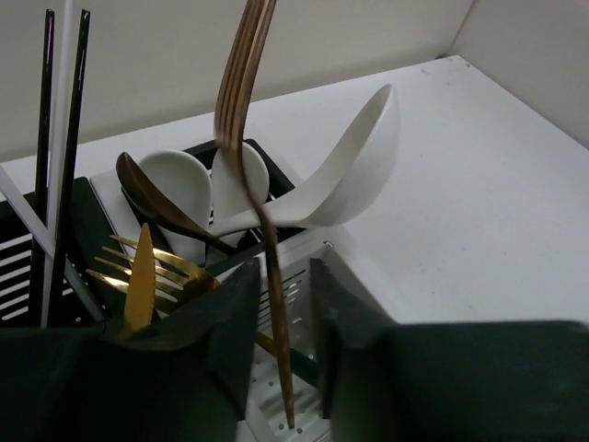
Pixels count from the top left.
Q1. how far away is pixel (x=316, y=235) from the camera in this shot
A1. Roughly 195 millimeters

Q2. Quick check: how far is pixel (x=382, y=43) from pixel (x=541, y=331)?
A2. Roughly 587 millimeters

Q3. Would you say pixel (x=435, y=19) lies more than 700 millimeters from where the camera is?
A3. No

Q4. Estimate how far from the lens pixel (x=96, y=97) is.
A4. Roughly 360 millimeters

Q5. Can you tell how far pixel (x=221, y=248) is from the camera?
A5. Roughly 215 millimeters

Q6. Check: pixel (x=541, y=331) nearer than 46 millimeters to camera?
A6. Yes

